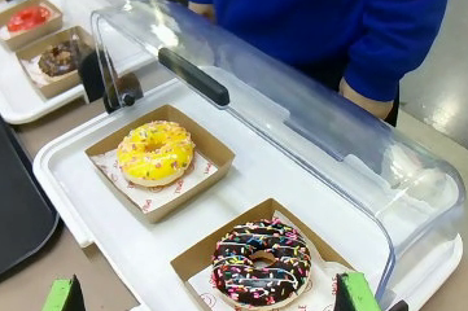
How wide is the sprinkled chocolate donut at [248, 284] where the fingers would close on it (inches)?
3.6 inches
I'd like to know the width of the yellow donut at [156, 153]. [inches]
3.7 inches
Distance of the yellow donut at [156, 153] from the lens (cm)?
54.9 centimeters
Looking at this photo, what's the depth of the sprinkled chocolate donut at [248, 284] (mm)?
412 millimeters
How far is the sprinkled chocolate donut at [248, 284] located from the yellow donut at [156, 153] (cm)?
20.8 centimeters
